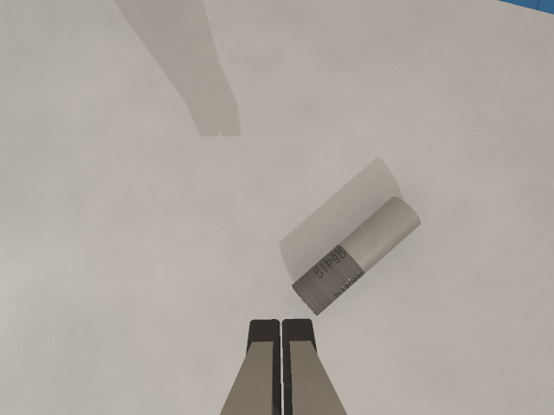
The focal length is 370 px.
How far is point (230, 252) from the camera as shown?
188mm

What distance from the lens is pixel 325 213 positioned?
189 millimetres

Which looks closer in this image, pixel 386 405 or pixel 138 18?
pixel 386 405

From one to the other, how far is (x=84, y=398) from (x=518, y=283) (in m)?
0.22

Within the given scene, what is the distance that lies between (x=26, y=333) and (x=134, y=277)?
6.0 cm

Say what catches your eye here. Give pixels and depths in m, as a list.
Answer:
- battery [356, 254]: 0.168 m

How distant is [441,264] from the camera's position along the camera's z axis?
18.5 cm

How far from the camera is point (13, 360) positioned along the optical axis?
18.6 centimetres

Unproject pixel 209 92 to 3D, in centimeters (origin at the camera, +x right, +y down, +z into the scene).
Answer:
(-3.6, -6.1, 19.6)

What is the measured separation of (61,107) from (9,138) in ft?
0.10

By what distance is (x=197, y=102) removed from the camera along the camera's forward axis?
19.6 cm

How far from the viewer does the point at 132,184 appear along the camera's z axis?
193 millimetres

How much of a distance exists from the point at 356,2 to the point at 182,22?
9.4 cm

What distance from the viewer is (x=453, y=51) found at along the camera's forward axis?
195 mm

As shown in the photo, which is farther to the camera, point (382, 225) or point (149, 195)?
point (149, 195)

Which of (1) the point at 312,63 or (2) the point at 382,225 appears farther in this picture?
(1) the point at 312,63

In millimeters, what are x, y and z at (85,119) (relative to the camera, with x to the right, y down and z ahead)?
(-101, -46, 197)

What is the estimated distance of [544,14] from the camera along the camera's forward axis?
19.5 cm
